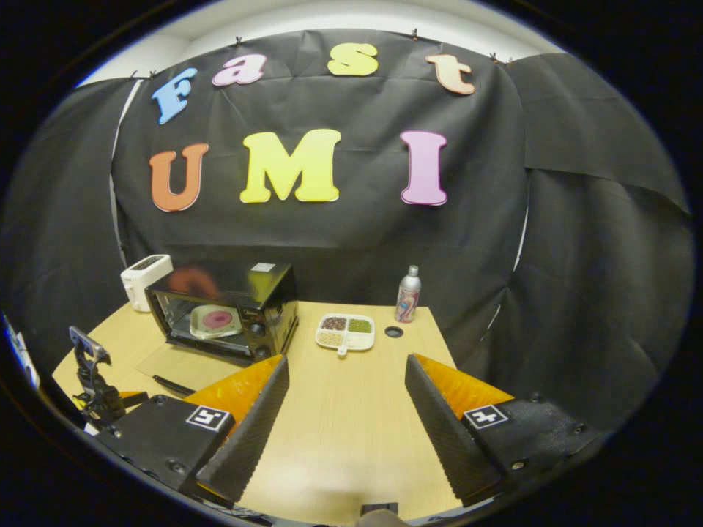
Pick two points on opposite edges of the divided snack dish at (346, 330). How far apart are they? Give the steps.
Actual size: about 15.7 cm
Edges: (315, 335), (373, 335)
Size in the image = 373 - 315 = 58 px
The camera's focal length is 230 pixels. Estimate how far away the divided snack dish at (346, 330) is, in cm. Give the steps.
Distance from the camera = focal length * actual size / size in the image = 230 * 15.7 / 58 = 62.3 cm
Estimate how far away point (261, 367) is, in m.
0.128
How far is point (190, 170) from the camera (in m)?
0.667
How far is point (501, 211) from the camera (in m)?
0.697
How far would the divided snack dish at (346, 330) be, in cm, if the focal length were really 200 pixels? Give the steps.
Distance from the camera = focal length * actual size / size in the image = 200 * 15.7 / 58 = 54.1 cm
